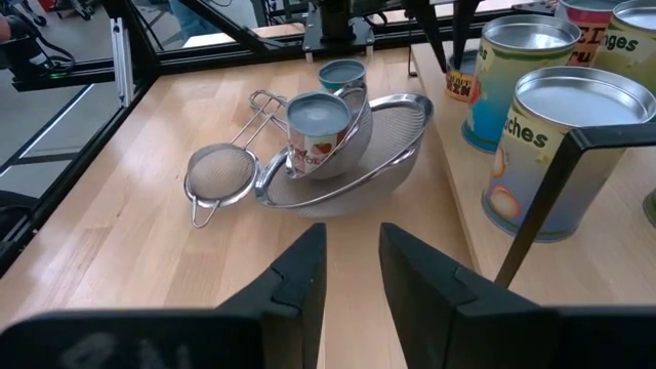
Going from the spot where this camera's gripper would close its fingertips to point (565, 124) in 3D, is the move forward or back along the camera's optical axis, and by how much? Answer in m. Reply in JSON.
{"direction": "forward", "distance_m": 0.062}

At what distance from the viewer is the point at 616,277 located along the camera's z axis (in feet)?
0.69

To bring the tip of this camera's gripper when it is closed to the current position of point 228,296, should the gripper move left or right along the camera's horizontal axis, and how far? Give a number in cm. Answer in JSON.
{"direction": "left", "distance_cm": 9.7}

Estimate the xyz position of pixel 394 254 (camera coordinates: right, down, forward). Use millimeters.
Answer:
(18, 19, 90)

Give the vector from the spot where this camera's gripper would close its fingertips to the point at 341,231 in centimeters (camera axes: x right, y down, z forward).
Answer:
(0.2, 2.5, 21.0)

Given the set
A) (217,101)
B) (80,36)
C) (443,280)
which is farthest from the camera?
(80,36)

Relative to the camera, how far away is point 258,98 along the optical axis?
517mm

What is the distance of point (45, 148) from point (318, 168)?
228.4 centimetres

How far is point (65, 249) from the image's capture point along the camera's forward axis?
34.5 centimetres

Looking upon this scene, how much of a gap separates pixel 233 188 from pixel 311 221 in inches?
3.45

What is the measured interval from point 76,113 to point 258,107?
7.578 ft

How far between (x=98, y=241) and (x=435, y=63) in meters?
0.45

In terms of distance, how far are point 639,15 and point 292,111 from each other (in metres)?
0.29

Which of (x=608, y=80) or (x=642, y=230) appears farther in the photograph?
(x=642, y=230)

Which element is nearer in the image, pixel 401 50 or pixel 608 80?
pixel 608 80

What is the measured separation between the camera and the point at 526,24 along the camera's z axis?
0.27 meters

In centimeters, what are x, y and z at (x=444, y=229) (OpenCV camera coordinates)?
(10.6, 3.9, 30.5)

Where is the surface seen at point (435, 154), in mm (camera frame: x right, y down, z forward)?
(120, -36, 377)

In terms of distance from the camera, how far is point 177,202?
37.5cm

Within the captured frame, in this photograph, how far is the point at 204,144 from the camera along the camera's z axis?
0.45 metres

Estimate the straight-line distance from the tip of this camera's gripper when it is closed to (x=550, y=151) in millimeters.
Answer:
140

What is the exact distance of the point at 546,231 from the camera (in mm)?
228

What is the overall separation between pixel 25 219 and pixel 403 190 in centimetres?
43.1

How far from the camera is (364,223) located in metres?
0.32

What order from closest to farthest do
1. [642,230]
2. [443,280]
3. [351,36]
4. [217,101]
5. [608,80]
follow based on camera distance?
[443,280], [608,80], [642,230], [217,101], [351,36]

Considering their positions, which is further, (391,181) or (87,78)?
(87,78)

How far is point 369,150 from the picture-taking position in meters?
0.32
